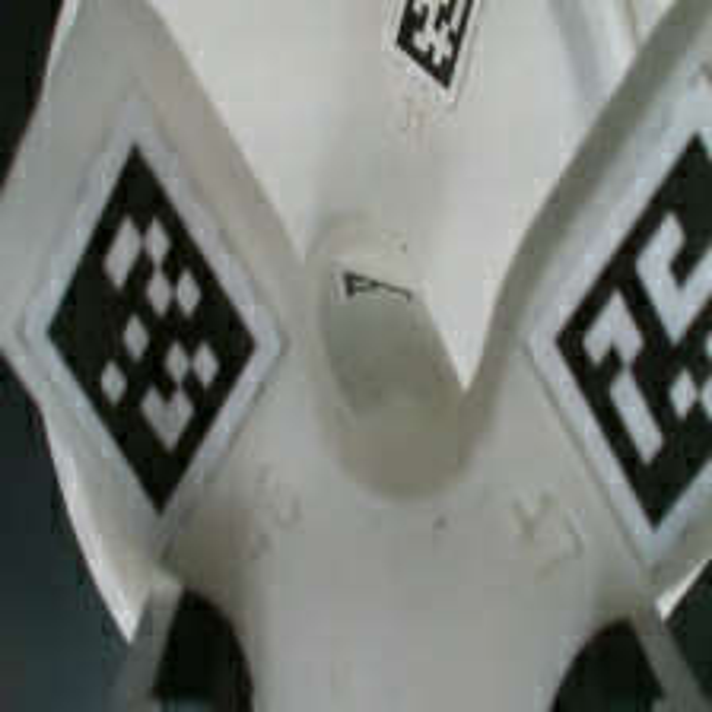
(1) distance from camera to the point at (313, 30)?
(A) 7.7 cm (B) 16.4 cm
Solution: B
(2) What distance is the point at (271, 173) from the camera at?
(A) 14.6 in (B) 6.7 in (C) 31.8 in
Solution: B
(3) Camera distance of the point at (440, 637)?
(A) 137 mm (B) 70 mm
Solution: B
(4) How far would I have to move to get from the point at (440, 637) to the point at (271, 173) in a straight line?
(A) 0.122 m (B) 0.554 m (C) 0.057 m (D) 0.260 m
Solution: A
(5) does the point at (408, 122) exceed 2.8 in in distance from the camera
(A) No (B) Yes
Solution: B
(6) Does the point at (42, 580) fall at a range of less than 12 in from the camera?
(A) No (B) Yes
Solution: B
